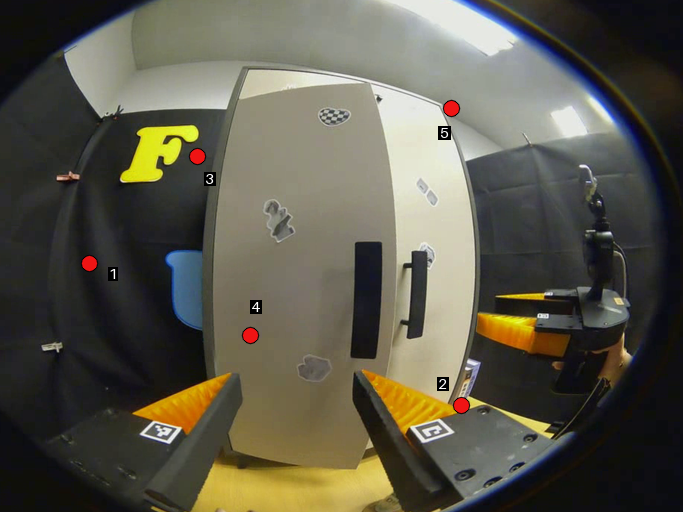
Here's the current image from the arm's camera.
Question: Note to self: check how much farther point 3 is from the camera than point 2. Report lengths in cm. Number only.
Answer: 14.1

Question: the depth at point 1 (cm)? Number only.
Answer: 48.2

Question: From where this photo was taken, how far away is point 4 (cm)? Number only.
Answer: 30.6

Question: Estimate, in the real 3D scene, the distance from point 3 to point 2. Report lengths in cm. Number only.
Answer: 139.2

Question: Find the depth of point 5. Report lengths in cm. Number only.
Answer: 180.9

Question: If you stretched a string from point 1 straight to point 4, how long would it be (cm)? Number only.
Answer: 76.4

